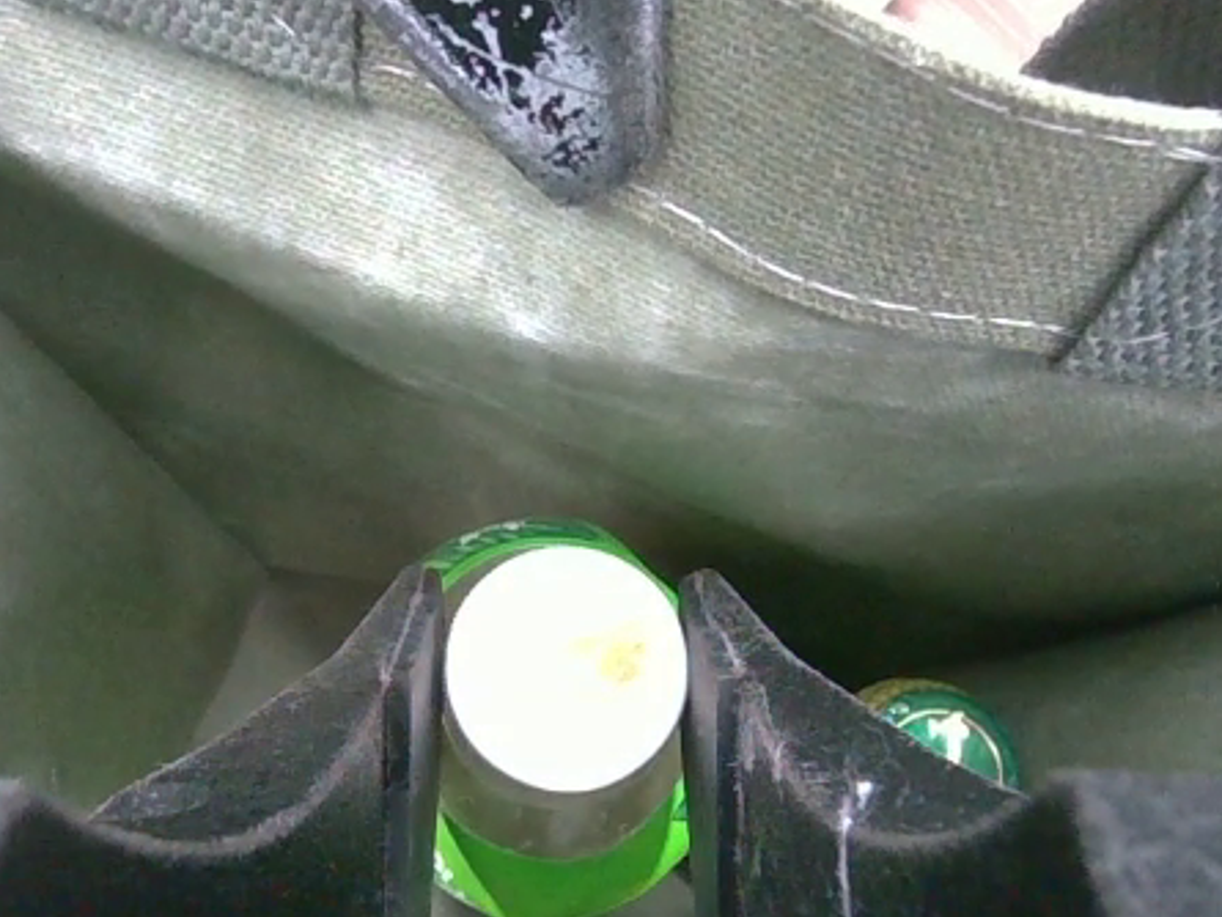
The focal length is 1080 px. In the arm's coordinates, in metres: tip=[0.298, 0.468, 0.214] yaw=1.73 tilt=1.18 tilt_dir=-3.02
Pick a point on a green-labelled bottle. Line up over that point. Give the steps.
Green-labelled bottle: at (558, 663)
Going straight down, the gripper lands at: (567, 590)
Offset right in the picture ≈ -0.002 m
Offset up in the picture ≈ -0.013 m
Picture right, in the arm's axes = (cos(yaw), sin(yaw)) = (cos(1.73), sin(1.73)) = (-0.159, 0.987)
Picture up, in the arm's axes = (-sin(yaw), cos(yaw)) = (-0.987, -0.159)
Move = offset right × picture right + offset up × picture up = -0.002 × (-0.159, 0.987) + (-0.013) × (-0.987, -0.159) = (0.013, 0.000) m
Target = tip + move = (0.298, 0.468) + (0.013, 0.000) = (0.311, 0.468) m
Distance to move = √(0.013² + 0.000²) = 0.013 m
Lined up already (within 0.02 m)? 0.013 < 0.02, so yes
